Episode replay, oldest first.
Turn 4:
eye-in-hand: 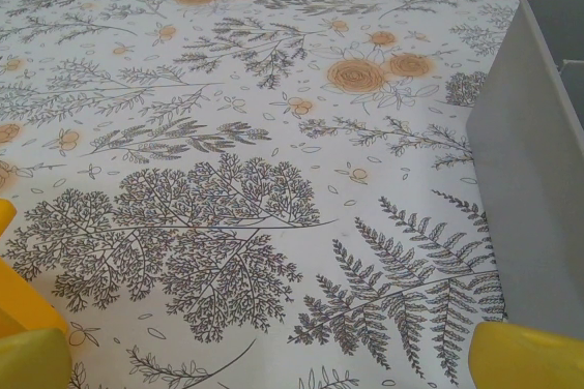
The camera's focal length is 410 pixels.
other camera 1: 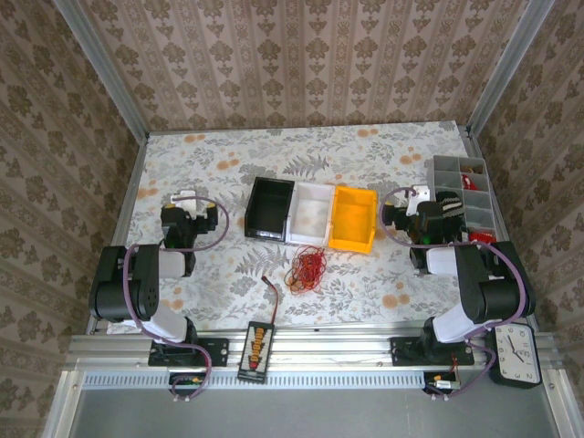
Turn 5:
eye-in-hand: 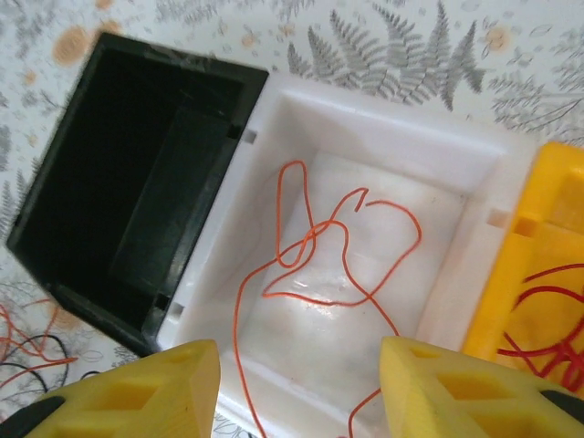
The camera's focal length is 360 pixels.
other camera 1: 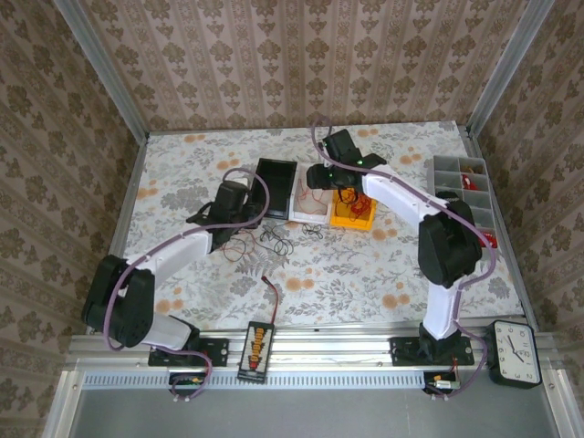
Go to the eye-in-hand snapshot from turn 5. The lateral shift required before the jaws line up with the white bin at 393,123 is 0.042 meters right.
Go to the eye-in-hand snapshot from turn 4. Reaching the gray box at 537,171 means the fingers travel 0.101 meters right, 0.015 meters up and 0.068 meters forward.
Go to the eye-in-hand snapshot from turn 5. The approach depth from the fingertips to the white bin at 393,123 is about 0.086 meters.
